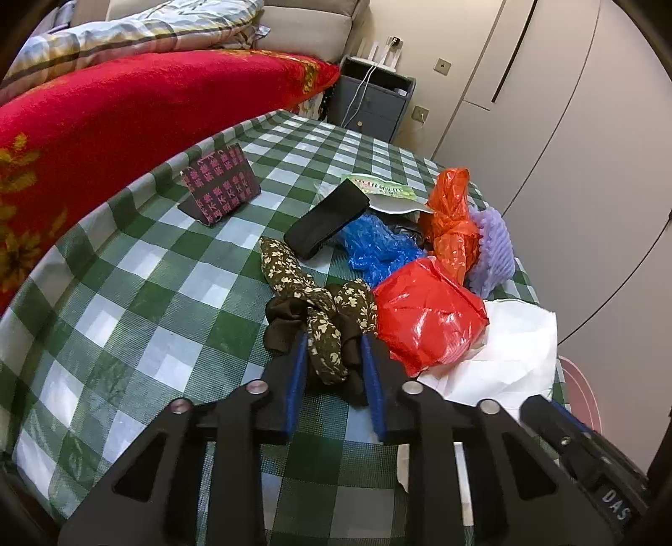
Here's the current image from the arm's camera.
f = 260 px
which one closer to camera, pixel column 418, row 392 or the green checked tablecloth @ column 167, row 261? Write "None" for anything that's not in the picture.
Answer:
pixel column 418, row 392
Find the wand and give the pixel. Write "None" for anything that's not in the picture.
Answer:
None
